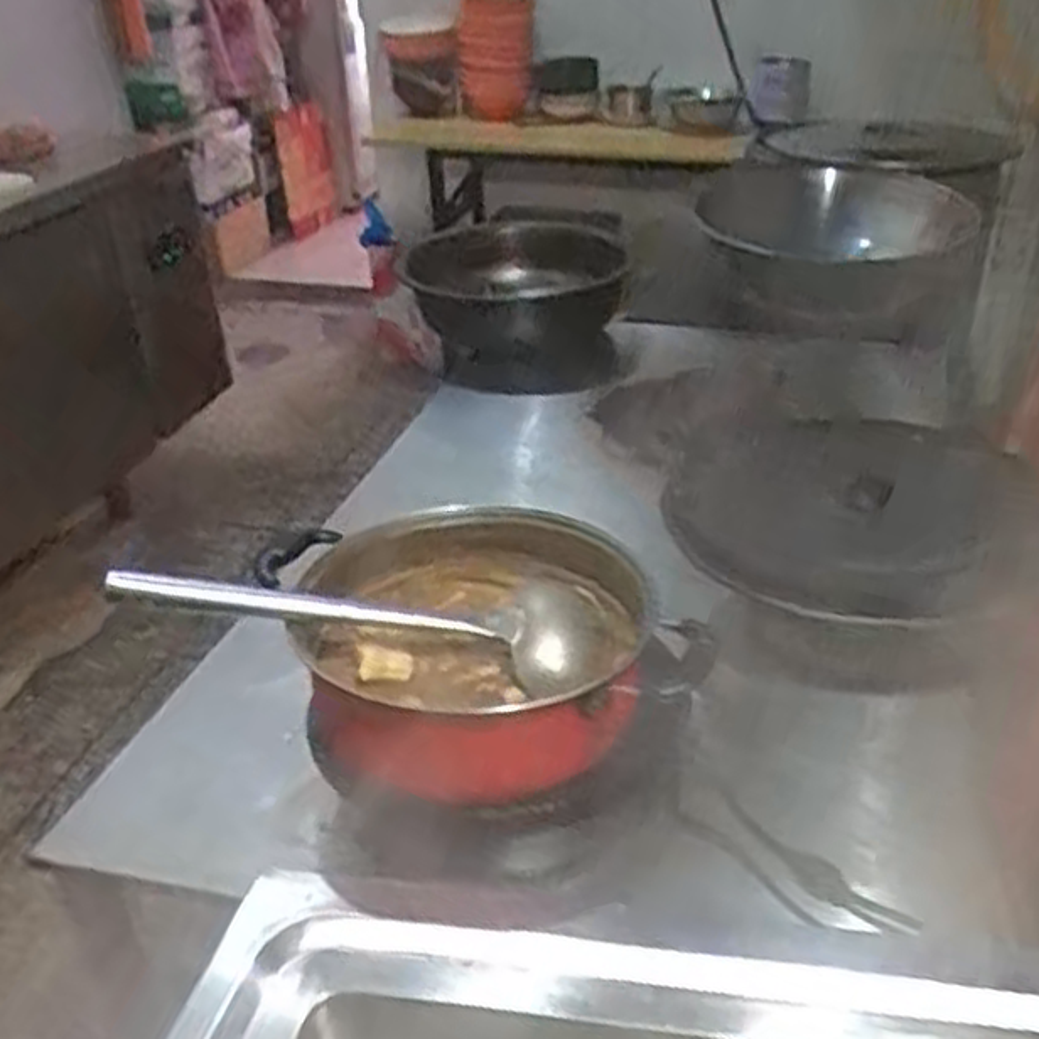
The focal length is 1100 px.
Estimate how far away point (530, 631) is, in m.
0.75
